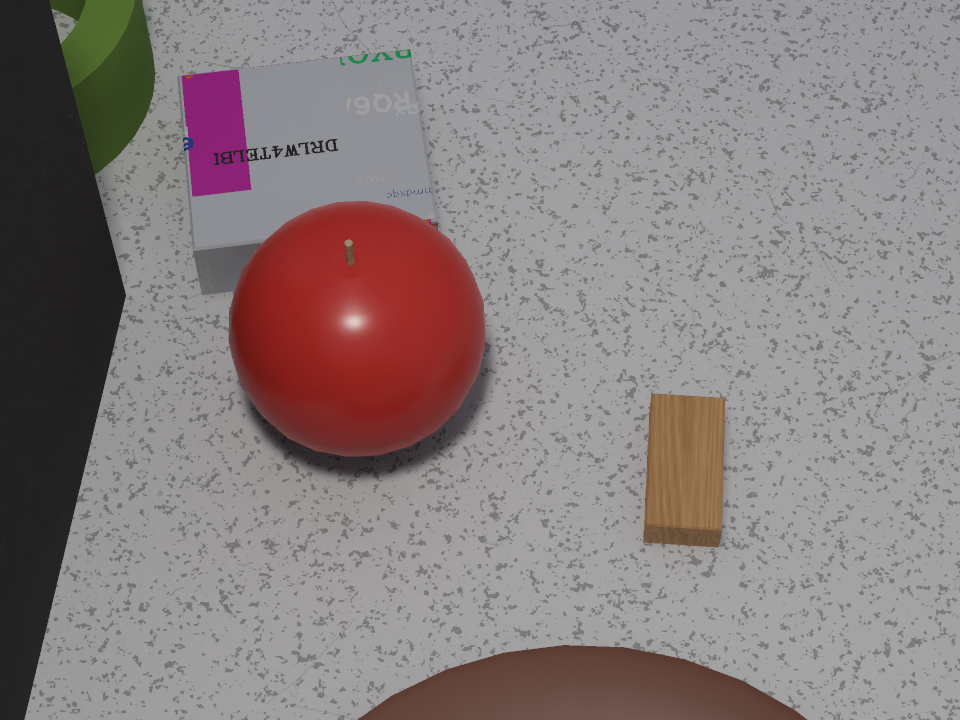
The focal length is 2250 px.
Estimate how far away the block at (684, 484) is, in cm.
74.5
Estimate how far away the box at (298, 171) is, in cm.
74.7
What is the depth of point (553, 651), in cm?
67.2
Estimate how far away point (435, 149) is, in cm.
79.0
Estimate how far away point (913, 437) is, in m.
0.727
